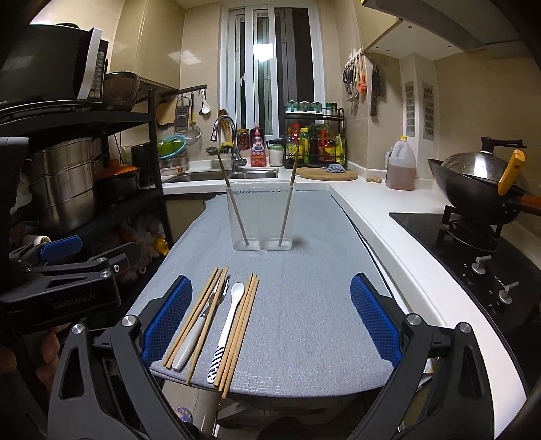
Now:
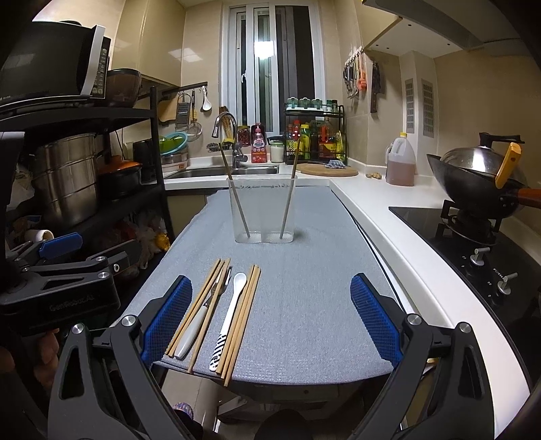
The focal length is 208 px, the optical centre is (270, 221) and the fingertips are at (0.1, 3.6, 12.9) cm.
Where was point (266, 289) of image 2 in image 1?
[265, 299]
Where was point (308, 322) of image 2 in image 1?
[307, 334]
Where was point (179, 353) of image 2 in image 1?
[177, 365]
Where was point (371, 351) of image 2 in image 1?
[371, 362]
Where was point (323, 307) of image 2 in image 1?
[323, 318]
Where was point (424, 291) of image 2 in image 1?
[424, 301]
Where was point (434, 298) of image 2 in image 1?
[434, 309]
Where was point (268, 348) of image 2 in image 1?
[266, 361]
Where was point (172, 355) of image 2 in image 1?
[169, 366]
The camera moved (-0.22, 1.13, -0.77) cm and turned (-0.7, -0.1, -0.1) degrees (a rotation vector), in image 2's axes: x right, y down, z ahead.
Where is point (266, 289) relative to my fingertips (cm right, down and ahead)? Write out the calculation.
In image 1: (265, 299)
Lens distortion: small
Without the rotation = (265, 299) rotated by (0.7, 0.1, 0.1) degrees = (265, 296)
Shift in y = 296 - 289 = 7 px, too small to triangulate
Estimated depth: about 34.1 cm
Right of the camera: about -0.6 cm
Down from the camera: about 11.5 cm
Offset = (right, down, depth) - fingertips = (-0.6, 11.5, 34.1) - (0.1, 3.6, 12.9) = (-0.7, 7.9, 21.2) cm
Between the fingers? no
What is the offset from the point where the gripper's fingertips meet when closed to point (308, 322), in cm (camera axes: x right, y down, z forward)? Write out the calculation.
In image 1: (307, 334)
Lens distortion: too large to triangulate
Estimated depth: about 27.1 cm
Right of the camera: about 5.5 cm
Down from the camera: about 14.5 cm
Offset = (right, down, depth) - fingertips = (5.5, 14.5, 27.1) - (0.1, 3.6, 12.9) = (5.4, 10.9, 14.2) cm
Between the fingers? no
